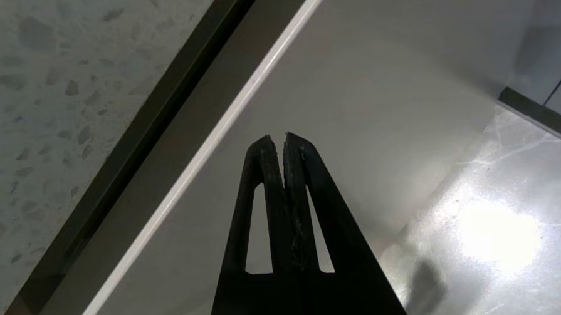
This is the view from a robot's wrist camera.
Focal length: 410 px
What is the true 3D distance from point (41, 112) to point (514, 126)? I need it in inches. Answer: Estimated: 33.3 inches.
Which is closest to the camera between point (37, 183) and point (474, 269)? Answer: Should be point (37, 183).
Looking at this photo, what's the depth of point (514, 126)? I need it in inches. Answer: 30.9 inches from the camera.
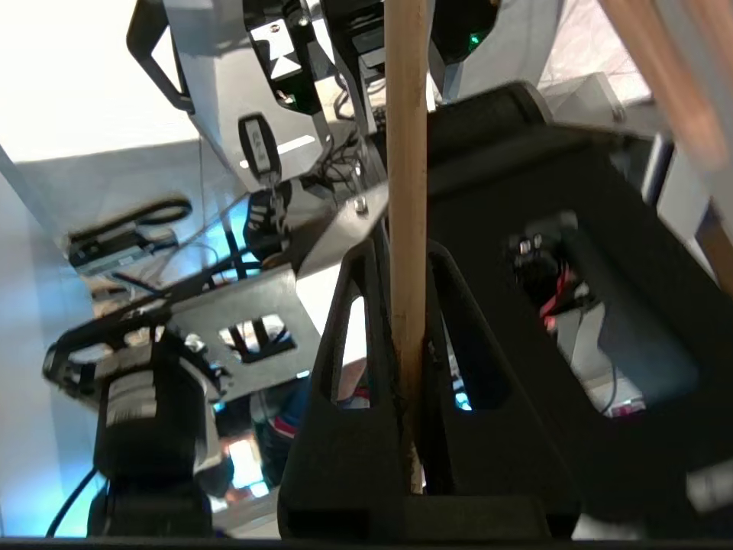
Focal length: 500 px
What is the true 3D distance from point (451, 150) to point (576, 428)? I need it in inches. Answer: Estimated: 10.8 inches.
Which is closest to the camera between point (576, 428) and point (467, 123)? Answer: Should be point (576, 428).
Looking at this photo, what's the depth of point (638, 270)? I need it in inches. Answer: 12.4 inches from the camera.
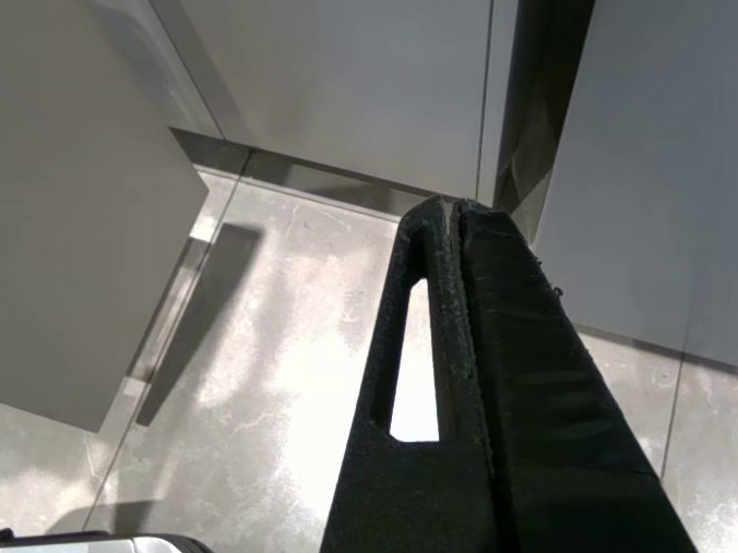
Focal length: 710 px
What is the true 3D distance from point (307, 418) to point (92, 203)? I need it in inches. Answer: Estimated: 13.4 inches.
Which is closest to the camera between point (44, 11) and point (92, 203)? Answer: Should be point (44, 11).
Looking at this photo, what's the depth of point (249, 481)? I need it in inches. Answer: 31.2 inches from the camera.
